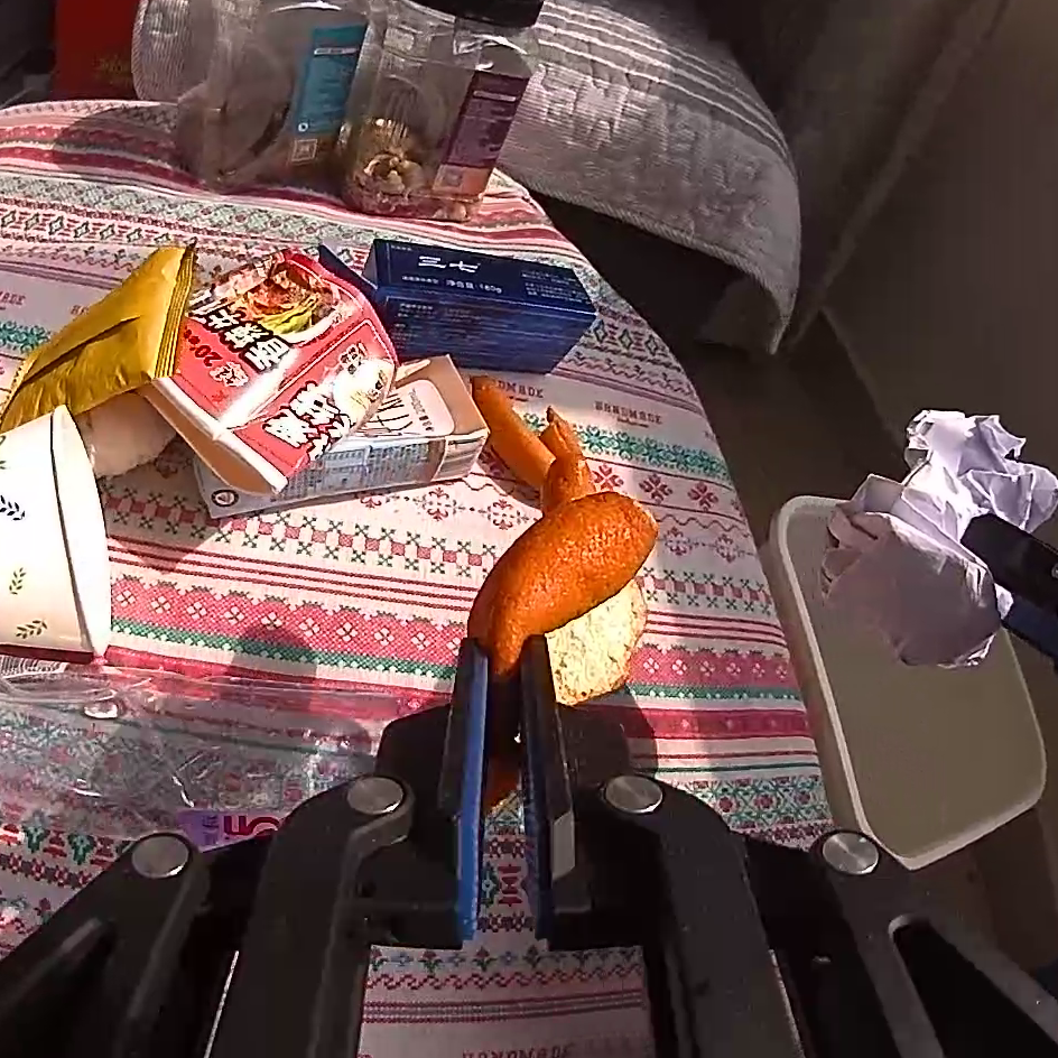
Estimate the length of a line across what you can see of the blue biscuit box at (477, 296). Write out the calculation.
Physical span: about 5.8 cm
Edge pixels: (467, 366), (484, 254)
Span in the image = sqrt((484 - 467)^2 + (366 - 254)^2) = 113 px
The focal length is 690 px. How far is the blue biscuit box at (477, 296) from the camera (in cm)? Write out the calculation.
Distance = focal length * physical span / span in the image = 690 * 5.8 / 113 = 35.4 cm
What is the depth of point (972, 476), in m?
0.196
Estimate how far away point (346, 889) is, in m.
0.062
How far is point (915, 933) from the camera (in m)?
0.051
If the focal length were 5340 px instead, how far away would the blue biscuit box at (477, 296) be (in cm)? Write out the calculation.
Distance = focal length * physical span / span in the image = 5340 * 5.8 / 113 = 274.1 cm
